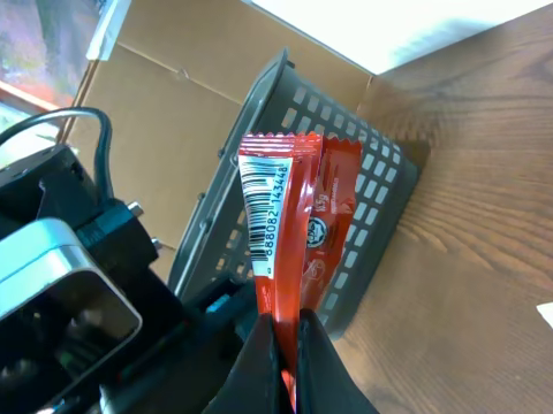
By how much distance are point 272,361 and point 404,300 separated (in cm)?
48.1

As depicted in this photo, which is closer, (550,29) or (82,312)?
(82,312)

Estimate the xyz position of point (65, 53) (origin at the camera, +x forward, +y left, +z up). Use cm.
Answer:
(87.1, 49.4, 36.0)

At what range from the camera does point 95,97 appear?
891mm

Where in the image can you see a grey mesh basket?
(295, 127)

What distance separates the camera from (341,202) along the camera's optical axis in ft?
0.300

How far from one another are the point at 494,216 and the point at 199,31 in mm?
773

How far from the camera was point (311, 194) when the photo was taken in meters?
0.086

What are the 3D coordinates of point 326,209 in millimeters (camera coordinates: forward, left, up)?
(89, -12, -1)

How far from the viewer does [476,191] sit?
463 millimetres

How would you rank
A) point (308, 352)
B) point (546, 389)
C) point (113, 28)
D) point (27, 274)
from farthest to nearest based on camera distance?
point (113, 28) → point (546, 389) → point (27, 274) → point (308, 352)

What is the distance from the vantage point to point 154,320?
15.0cm

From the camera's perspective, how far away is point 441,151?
56.1 centimetres

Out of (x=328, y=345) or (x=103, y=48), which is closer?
(x=328, y=345)

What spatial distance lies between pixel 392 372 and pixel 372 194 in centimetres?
24.4

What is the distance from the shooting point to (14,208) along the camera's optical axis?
0.521 feet

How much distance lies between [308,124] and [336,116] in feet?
0.156

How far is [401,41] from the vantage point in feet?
2.453

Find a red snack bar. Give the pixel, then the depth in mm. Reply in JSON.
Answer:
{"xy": [297, 219], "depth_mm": 84}
